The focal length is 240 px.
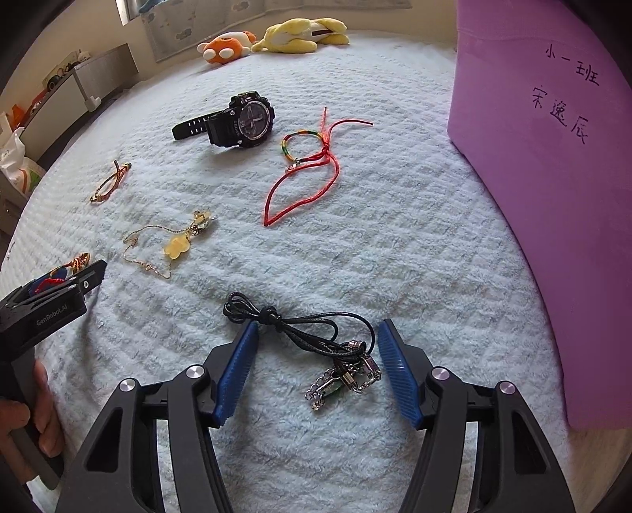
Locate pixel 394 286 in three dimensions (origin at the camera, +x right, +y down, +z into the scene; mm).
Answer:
(40, 9, 122)

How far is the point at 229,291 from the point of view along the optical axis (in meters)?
0.12

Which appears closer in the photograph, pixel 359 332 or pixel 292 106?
pixel 359 332

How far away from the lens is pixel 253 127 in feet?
0.61

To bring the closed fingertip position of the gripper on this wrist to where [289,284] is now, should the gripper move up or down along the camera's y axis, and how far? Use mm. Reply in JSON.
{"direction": "up", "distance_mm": 29}

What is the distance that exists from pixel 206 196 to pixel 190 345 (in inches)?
4.32

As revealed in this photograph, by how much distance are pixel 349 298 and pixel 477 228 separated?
10.4cm

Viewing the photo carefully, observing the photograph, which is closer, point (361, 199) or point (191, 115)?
point (361, 199)

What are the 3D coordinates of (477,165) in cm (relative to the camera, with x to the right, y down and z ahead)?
(13.5, -8.8, 15.8)

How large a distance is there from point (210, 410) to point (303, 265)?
0.287ft

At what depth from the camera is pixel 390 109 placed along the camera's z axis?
0.22 metres

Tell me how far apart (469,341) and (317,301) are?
0.08 meters

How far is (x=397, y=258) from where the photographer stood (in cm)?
13.0

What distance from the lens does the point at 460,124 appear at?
163 mm

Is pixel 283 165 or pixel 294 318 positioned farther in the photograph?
pixel 283 165

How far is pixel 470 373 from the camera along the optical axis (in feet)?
0.32

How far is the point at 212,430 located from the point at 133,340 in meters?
0.07

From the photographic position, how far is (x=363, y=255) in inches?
5.22

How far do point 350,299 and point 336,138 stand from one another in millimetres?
149

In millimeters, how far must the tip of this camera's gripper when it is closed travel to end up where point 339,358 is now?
29

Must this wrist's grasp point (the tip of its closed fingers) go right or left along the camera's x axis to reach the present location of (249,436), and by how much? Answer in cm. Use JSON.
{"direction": "left", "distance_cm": 3.3}

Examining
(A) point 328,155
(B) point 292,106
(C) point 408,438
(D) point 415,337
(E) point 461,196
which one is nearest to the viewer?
(C) point 408,438

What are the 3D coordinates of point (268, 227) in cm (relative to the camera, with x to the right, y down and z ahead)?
(-3.0, -2.6, 14.5)

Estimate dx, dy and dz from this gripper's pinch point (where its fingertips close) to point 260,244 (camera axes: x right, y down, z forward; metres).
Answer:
(-0.035, -0.051, 0.010)

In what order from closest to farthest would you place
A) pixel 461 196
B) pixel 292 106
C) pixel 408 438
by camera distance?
pixel 408 438
pixel 461 196
pixel 292 106

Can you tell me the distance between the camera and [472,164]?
0.543 ft

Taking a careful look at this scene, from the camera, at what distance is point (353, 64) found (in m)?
0.33
